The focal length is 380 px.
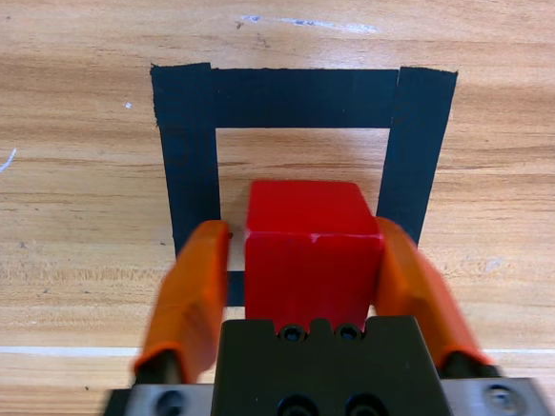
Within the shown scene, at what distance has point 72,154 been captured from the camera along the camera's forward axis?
136 mm

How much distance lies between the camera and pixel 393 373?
0.064 m

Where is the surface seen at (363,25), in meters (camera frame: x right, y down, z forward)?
(0.027, -0.058, 0.119)

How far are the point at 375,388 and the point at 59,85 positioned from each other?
0.132 m

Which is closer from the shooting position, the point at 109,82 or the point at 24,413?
the point at 109,82

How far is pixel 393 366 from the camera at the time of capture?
6.5 cm

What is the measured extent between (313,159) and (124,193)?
0.073 m

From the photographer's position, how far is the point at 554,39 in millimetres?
122

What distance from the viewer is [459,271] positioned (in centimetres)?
16.4

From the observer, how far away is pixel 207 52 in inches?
4.80

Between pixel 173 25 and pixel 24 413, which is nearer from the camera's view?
pixel 173 25

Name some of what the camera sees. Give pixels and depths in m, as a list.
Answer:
- black tape square (301, 97): 0.129 m
- red cube (311, 255): 0.113 m

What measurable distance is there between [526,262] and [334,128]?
0.106m

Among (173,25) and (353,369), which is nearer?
(353,369)

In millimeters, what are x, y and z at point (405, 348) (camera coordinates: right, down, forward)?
(23, 26, 68)

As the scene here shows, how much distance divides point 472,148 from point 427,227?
1.37 inches

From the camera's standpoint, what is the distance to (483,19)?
0.119 metres

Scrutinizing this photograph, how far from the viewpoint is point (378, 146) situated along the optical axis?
5.41 inches
